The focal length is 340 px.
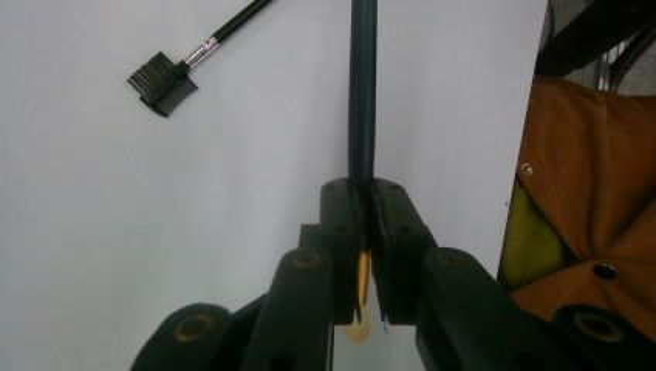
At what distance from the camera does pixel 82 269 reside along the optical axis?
0.16 metres

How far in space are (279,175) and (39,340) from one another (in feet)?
0.44

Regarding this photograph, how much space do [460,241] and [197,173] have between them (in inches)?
6.18

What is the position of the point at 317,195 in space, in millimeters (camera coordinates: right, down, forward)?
(-6, 5, 188)

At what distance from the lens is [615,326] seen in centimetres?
5.4

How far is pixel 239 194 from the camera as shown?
17.8cm

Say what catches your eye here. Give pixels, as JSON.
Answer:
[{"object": "stick", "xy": [359, 93]}]

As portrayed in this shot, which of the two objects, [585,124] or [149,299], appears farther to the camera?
[585,124]

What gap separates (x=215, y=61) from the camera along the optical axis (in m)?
0.18

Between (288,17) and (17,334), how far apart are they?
0.674 feet

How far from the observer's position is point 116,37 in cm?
17.1

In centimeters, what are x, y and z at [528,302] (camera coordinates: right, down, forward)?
(16.1, 9.4, 26.8)

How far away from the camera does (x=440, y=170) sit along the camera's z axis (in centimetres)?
20.6

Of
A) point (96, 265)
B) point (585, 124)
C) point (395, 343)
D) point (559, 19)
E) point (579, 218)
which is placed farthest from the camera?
point (559, 19)

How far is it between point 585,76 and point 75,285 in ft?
4.41

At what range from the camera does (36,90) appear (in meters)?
0.16

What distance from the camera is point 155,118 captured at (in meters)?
0.17

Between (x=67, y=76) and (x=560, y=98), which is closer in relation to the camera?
(x=67, y=76)
